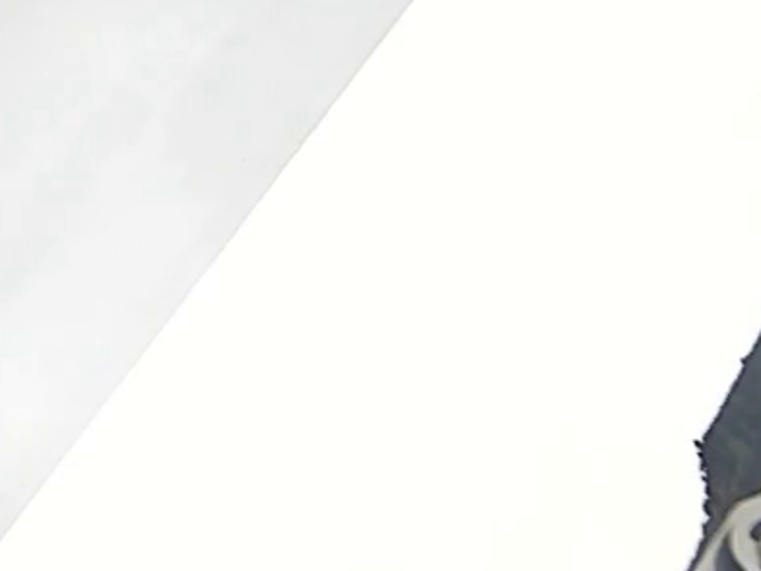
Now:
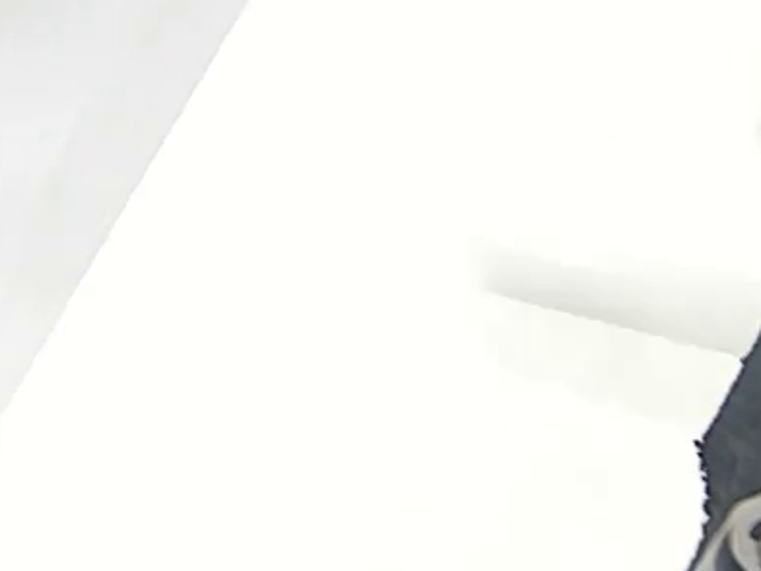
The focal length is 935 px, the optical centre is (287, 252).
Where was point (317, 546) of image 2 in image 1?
[589, 382]
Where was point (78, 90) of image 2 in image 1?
out of view
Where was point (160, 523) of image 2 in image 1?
[414, 341]
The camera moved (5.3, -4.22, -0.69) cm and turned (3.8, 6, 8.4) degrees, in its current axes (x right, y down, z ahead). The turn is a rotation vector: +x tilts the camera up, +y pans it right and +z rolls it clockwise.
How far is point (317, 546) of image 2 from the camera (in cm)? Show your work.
Match in image 1: (589, 382)
Lens distortion: small
With the camera's turn undone = (589, 382) rotated by (-3.8, -6, -8.4) degrees = (506, 403)
Shift in x = 506 - 317 = 189 px
Pixels from centre = 506 - 287 = 219 px
Depth = (focal length * move right - pixels from centre * move ahead) / shift = (935 * 5.3 - 219 * (-0.69)) / 189 = (4955.5 - (-151.11)) / 189 = 5106.61 / 189 = 27.0 cm
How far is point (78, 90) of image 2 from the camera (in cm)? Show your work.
Match in image 1: out of view, so can't triangulate
Depth ≈ 143.1 cm
